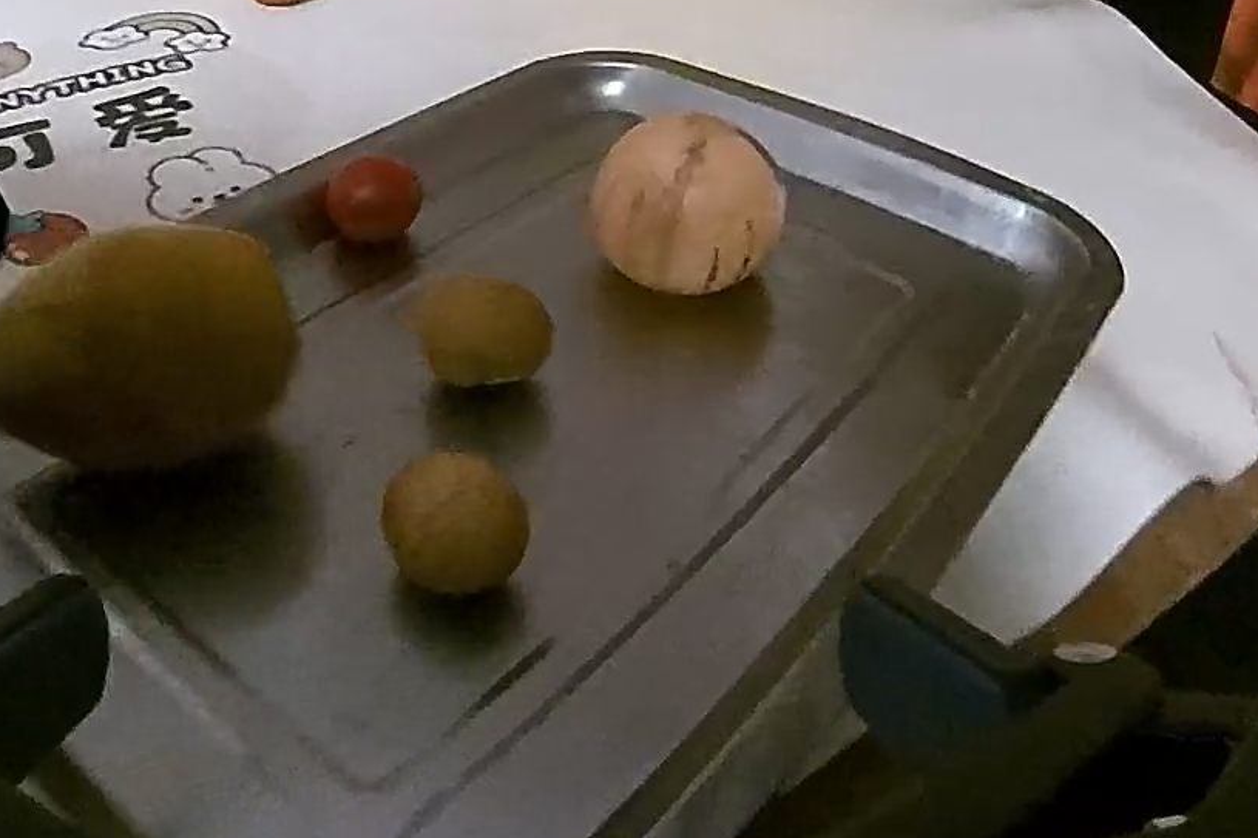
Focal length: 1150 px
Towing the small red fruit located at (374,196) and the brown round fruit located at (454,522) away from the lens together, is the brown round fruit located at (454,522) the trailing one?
Yes
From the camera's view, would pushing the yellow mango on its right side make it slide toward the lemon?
No
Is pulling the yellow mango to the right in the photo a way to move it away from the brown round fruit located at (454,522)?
No
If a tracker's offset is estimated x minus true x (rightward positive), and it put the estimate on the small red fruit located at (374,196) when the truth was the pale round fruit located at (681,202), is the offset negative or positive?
Negative
